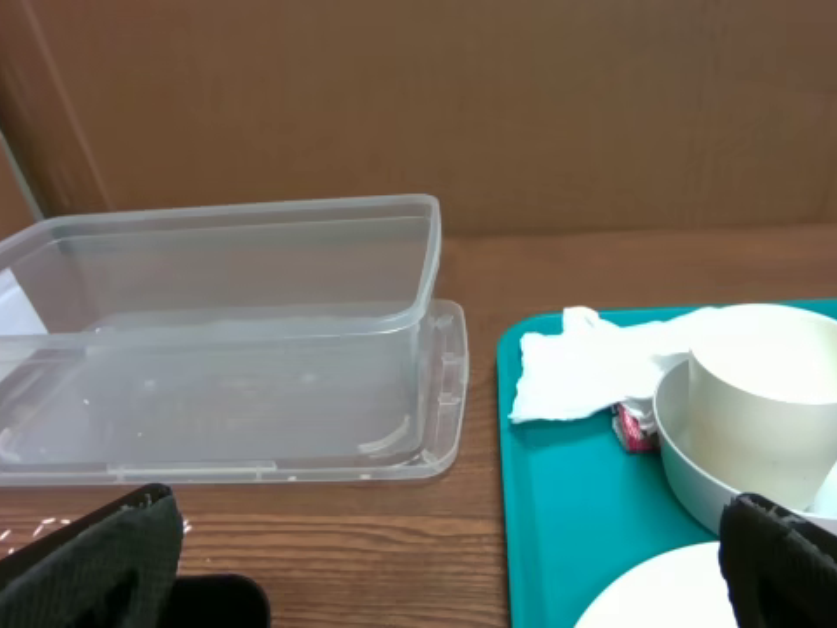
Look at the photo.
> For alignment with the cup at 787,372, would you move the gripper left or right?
right
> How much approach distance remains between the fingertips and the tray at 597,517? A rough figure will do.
14 centimeters
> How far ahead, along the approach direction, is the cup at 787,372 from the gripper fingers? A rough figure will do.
16 centimeters
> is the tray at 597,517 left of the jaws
no
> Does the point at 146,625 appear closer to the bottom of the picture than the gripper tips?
yes
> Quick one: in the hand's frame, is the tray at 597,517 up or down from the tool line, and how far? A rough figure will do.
15 centimeters down
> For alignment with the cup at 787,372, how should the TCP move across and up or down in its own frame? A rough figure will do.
16 centimeters right, 7 centimeters down
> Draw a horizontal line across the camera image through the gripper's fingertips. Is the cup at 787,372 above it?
yes
